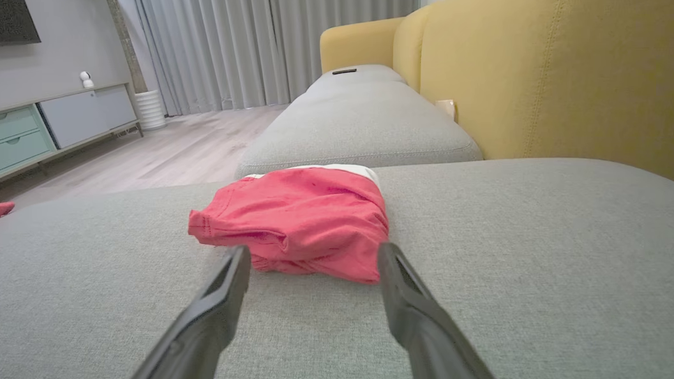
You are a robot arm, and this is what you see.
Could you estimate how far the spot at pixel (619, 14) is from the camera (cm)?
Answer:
50.6 centimetres.
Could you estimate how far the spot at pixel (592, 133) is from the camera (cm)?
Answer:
57.6 centimetres.
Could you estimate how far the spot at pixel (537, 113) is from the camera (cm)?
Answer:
59.1 centimetres.
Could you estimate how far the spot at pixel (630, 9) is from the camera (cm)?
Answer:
50.2 centimetres.
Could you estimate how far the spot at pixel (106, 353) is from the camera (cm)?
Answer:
19.8 centimetres.
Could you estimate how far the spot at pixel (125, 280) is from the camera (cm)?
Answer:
26.5 centimetres.
